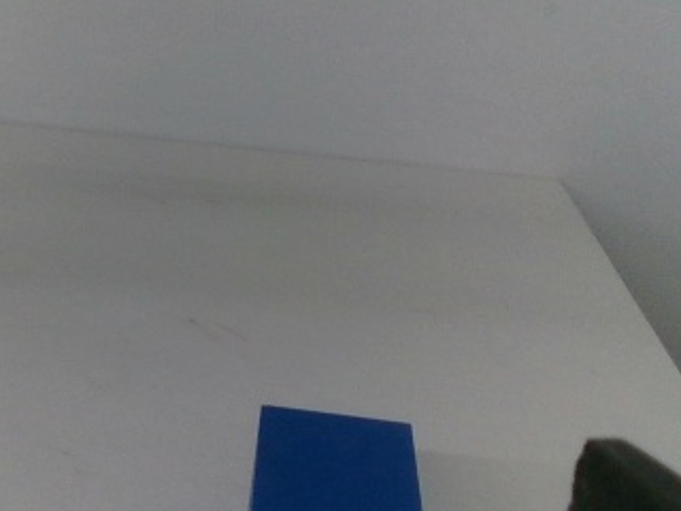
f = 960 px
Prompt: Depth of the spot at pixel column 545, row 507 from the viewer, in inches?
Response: It's 14.3 in away.

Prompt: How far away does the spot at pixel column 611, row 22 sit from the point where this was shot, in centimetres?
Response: That's 63.0 cm.

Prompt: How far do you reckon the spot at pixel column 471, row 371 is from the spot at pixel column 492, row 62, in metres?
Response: approx 0.267 m

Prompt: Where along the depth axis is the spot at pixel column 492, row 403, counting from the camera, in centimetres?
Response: 41.9 cm from the camera.

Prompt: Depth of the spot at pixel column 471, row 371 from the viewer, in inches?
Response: 17.3 in, roughly.

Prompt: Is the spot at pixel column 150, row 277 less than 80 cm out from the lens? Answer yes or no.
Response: Yes.

